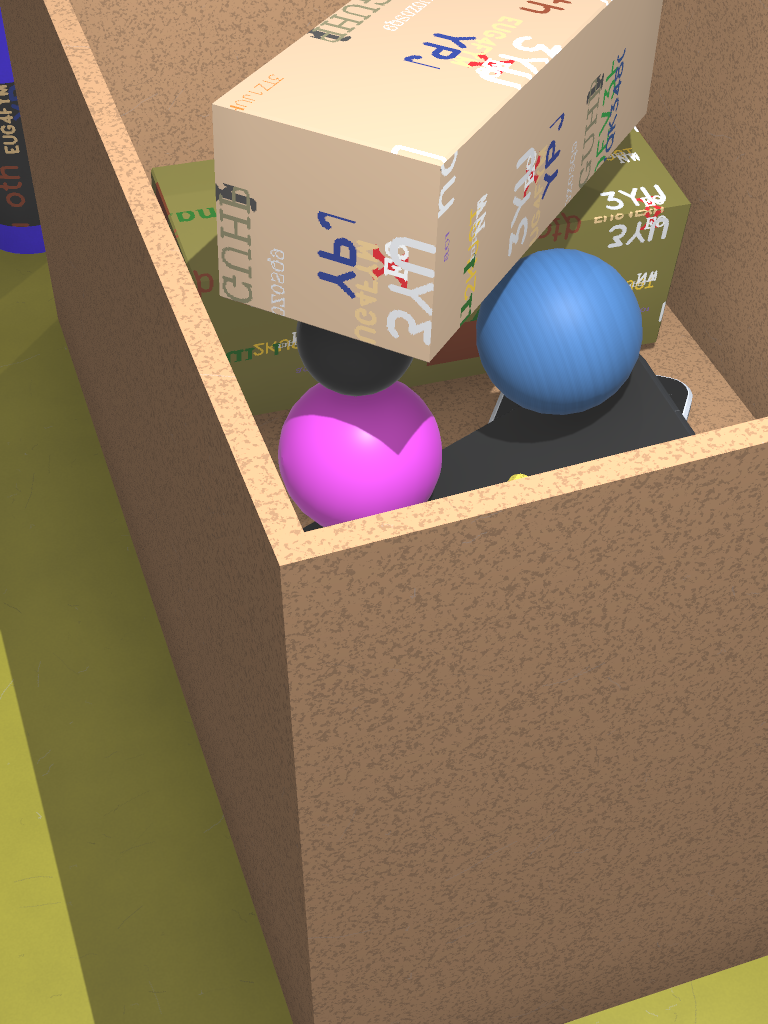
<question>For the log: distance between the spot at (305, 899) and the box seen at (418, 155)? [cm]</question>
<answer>20.2 cm</answer>
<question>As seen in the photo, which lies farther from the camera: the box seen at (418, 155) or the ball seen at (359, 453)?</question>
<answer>the ball</answer>
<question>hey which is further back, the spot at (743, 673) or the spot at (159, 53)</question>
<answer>the spot at (159, 53)</answer>
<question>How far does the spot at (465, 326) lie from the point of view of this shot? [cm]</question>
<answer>64.2 cm</answer>
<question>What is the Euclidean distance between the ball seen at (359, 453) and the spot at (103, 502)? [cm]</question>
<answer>13.9 cm</answer>
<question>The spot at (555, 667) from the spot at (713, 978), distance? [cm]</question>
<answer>17.8 cm</answer>
